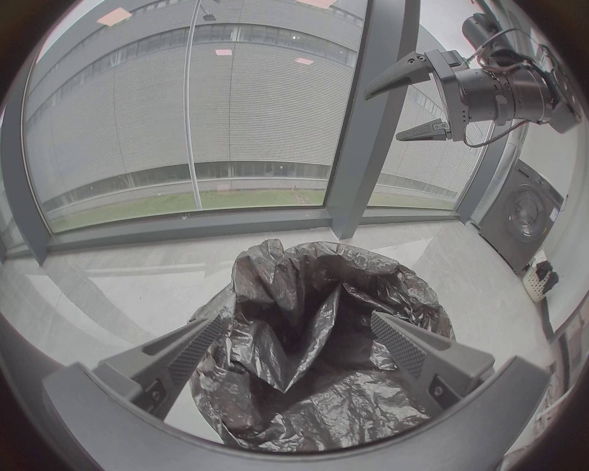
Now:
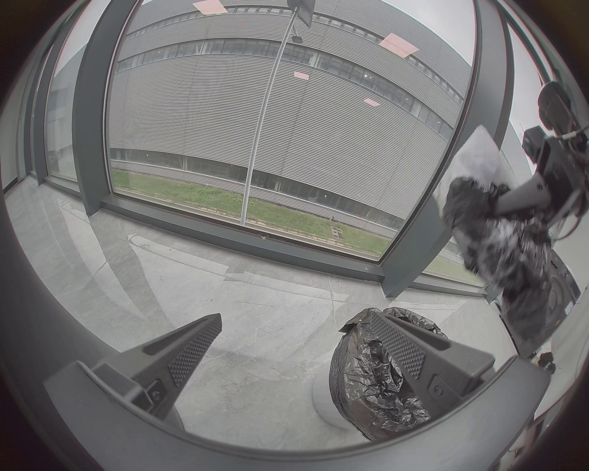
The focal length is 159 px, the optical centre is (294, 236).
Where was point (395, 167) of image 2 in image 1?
[297, 92]
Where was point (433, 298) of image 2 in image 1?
[399, 230]
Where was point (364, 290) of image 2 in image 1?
[310, 239]
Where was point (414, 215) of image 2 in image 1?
[342, 141]
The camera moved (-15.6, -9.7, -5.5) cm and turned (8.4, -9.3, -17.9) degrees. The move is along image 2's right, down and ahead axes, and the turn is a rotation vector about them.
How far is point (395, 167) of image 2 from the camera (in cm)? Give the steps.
Same point in image 1: (297, 92)
Lens distortion: too large to triangulate
Depth by eye ≈ 46.5 cm
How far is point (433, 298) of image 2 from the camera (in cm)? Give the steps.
Same point in image 1: (399, 230)
Lens distortion: too large to triangulate
Depth by eye ≈ 66.5 cm
